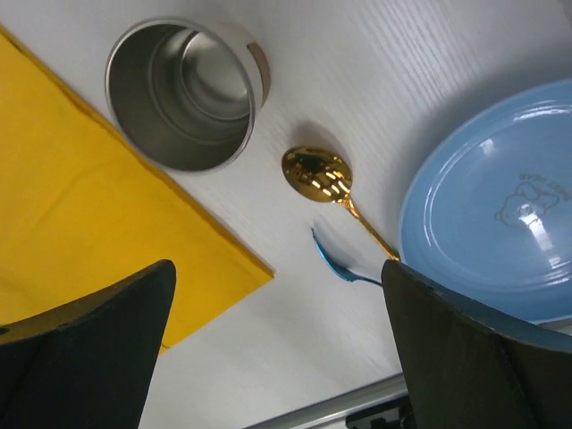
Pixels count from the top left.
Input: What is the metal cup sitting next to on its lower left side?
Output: The metal cup is next to the yellow cloth.
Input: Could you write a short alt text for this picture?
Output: A robot gripper hovers over a pale table set with a metal cup, shiny utensils, a dish and a folded cloth.
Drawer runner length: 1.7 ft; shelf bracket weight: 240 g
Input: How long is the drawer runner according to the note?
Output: The drawer runner is 1.7 ft long.
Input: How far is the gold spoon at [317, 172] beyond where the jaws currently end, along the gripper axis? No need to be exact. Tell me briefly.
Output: 0.10 metres.
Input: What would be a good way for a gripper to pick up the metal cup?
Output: Grip it gently by its sides or rim.
